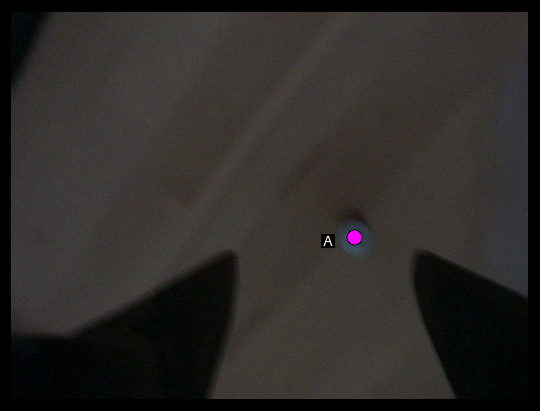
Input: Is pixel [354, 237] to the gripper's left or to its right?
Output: right
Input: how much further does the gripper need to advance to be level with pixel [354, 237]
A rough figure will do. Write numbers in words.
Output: nine centimetres
